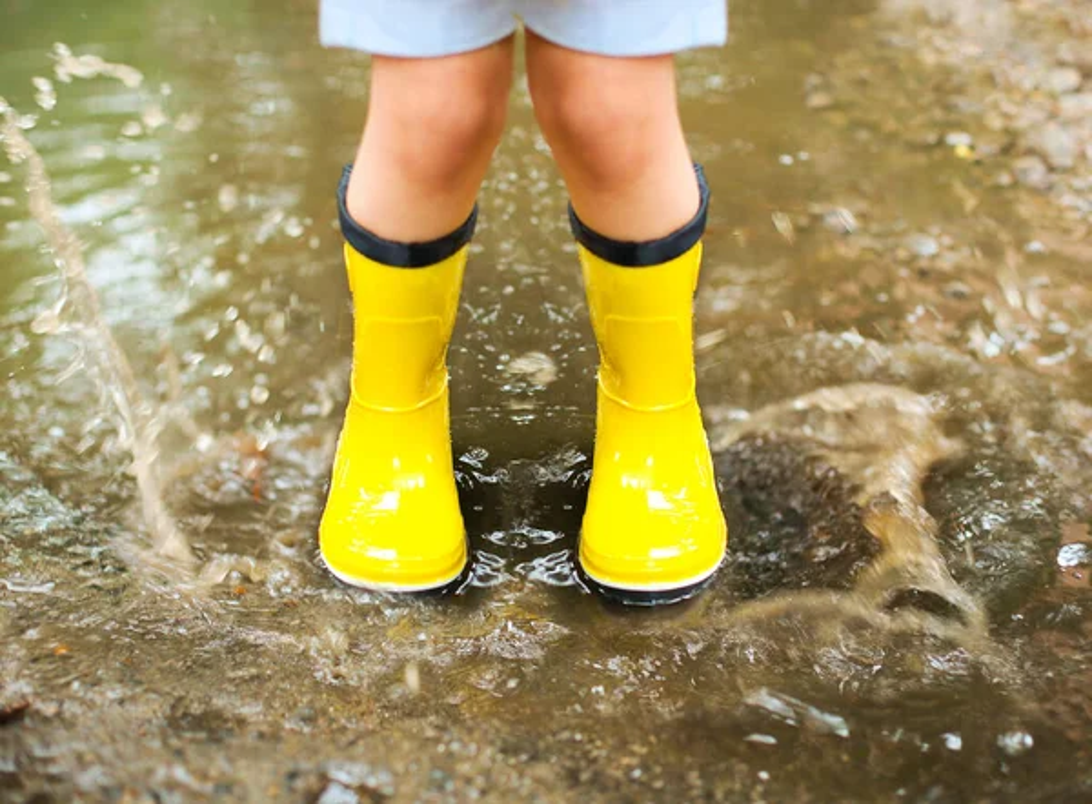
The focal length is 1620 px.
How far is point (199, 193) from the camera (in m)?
1.318
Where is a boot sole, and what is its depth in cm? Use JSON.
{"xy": [406, 588], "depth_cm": 91.6}
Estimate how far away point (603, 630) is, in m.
0.886
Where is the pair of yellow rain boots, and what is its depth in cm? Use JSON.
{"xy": [632, 419], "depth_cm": 94.0}
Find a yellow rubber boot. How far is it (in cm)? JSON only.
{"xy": [647, 428], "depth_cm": 93.9}
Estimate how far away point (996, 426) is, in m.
1.031
